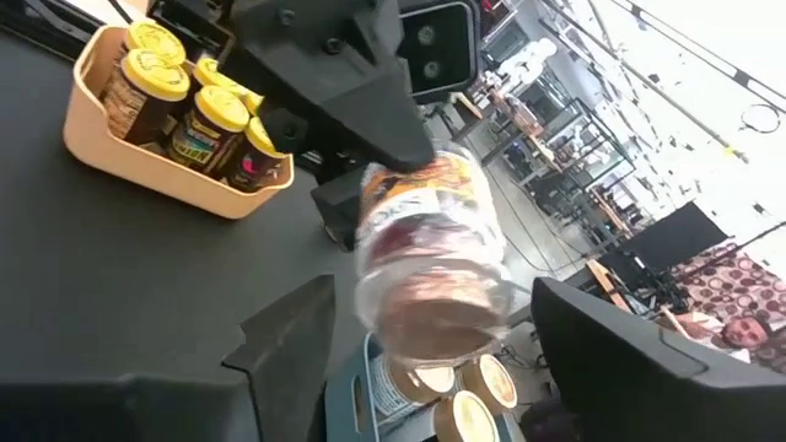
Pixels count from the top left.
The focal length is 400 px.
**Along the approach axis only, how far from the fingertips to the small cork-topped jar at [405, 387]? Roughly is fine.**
17 cm

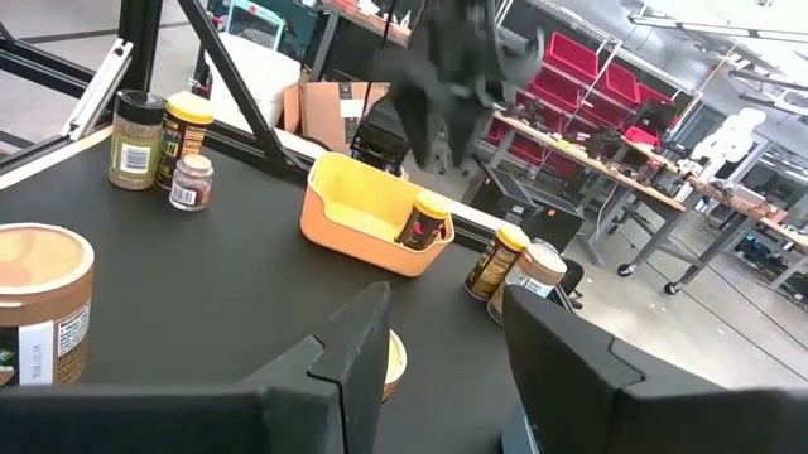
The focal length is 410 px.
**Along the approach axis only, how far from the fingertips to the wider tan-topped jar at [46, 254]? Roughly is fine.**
11 cm

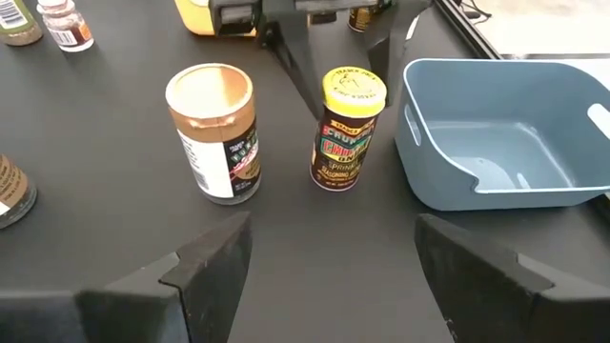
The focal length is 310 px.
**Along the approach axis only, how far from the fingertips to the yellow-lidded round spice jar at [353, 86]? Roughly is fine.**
14 cm

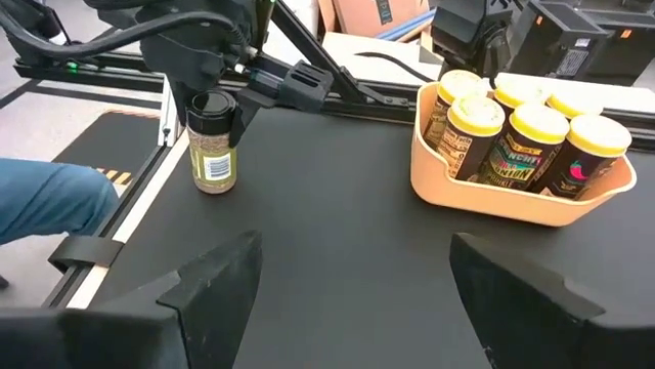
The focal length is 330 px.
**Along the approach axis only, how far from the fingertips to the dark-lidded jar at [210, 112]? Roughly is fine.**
20 cm

